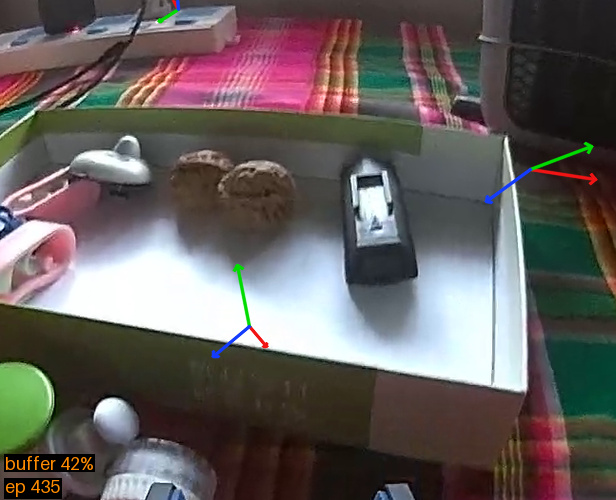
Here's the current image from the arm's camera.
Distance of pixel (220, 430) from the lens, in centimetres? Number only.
16.5
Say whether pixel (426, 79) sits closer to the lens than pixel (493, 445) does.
no
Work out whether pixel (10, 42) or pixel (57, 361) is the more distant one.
pixel (10, 42)
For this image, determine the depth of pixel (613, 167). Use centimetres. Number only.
29.3
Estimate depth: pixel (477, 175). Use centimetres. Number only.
25.6
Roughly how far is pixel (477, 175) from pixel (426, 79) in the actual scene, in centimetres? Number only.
17.5
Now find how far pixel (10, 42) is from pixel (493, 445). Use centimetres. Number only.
53.5
